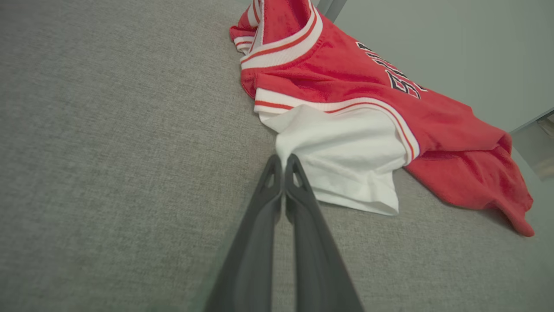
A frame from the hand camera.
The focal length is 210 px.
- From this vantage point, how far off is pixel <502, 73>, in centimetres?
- Approx. 68.0 cm
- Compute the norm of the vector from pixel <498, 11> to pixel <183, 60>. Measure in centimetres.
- Approx. 83.8 cm
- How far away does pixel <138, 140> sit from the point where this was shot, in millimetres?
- Approx. 119 mm
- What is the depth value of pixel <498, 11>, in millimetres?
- Approx. 542 mm
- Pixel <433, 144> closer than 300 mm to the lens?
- Yes
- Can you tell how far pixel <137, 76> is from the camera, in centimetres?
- Approx. 14.1 cm
